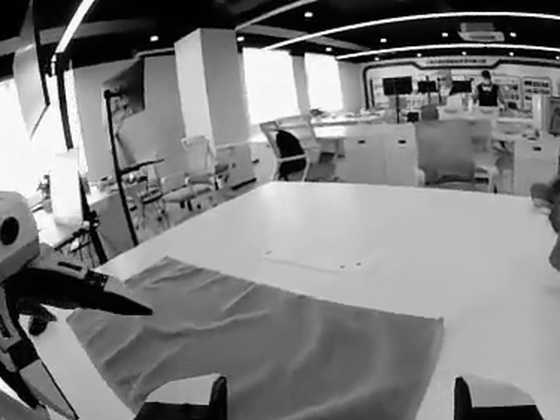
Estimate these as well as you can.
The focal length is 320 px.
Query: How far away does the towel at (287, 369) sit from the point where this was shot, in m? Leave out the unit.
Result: 0.38
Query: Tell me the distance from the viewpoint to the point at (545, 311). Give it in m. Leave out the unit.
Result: 0.34
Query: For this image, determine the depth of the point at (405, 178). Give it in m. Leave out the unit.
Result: 2.65
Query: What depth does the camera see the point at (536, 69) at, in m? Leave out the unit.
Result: 4.32
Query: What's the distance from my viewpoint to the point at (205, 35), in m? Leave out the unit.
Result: 4.22
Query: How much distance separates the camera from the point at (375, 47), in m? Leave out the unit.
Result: 5.81
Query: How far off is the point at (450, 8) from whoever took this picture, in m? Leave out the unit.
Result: 3.90
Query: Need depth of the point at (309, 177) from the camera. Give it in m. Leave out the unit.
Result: 2.71
